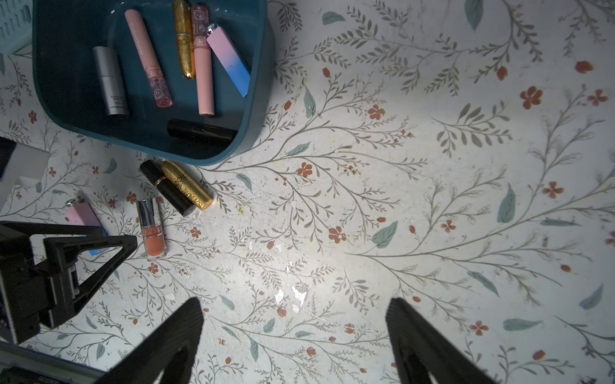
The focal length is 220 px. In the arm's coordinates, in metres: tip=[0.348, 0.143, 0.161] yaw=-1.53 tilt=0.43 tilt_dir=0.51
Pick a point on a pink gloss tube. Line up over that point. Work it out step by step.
Pink gloss tube: pixel (133, 16)
Going straight down, the gripper lands at: (327, 225)
Offset right in the picture ≈ -0.215 m
Offset up in the picture ≈ 0.215 m
Picture right, in the arm's axes = (cos(yaw), sin(yaw)) = (cos(-1.53), sin(-1.53)) = (0.041, -0.999)
Picture up, in the arm's axes = (-sin(yaw), cos(yaw)) = (0.999, 0.041)
Move = offset right × picture right + offset up × picture up = -0.215 × (0.041, -0.999) + 0.215 × (0.999, 0.041) = (0.206, 0.224) m
Goal = tip + move = (0.348, 0.143) + (0.206, 0.224) = (0.554, 0.367) m
Length of the move = √(0.206² + 0.224²) = 0.304 m
Lined up already (within 0.02 m)? 0.304 ≥ 0.02, so no
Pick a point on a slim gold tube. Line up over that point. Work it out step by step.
Slim gold tube: pixel (176, 173)
Going straight down, the gripper lands at: (327, 225)
Offset right in the picture ≈ -0.178 m
Offset up in the picture ≈ 0.052 m
Picture right, in the arm's axes = (cos(yaw), sin(yaw)) = (cos(-1.53), sin(-1.53)) = (0.041, -0.999)
Picture up, in the arm's axes = (-sin(yaw), cos(yaw)) = (0.999, 0.041)
Move = offset right × picture right + offset up × picture up = -0.178 × (0.041, -0.999) + 0.052 × (0.999, 0.041) = (0.045, 0.180) m
Goal = tip + move = (0.348, 0.143) + (0.045, 0.180) = (0.393, 0.323) m
Length of the move = √(0.045² + 0.180²) = 0.186 m
Lined up already (within 0.02 m)? 0.186 ≥ 0.02, so no
